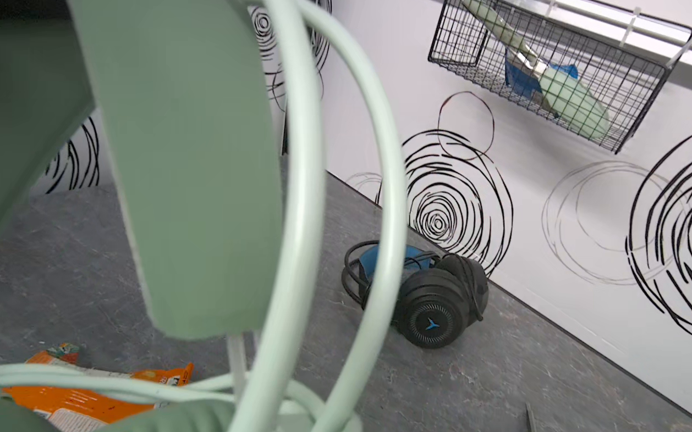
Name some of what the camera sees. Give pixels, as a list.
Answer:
- pale cable [397,208]

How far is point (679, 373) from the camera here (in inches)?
19.27

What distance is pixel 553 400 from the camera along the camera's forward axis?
0.446 meters

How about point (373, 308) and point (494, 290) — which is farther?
point (494, 290)

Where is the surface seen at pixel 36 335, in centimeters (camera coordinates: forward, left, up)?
(42.4, 30.9, -11.7)

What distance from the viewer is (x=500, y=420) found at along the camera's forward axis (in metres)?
0.412

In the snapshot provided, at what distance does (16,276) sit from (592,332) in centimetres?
81.5

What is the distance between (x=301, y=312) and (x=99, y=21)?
0.221 ft

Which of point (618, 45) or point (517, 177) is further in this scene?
point (517, 177)

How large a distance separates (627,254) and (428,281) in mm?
352

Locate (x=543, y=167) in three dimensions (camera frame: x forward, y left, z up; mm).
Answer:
(597, -341, 78)

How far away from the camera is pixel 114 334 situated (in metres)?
0.439

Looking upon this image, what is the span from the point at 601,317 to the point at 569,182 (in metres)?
0.227

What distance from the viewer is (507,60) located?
507 mm

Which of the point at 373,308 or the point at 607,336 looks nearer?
the point at 373,308

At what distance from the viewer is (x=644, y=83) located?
44.8 cm

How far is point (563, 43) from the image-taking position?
507mm

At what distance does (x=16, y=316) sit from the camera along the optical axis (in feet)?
1.440
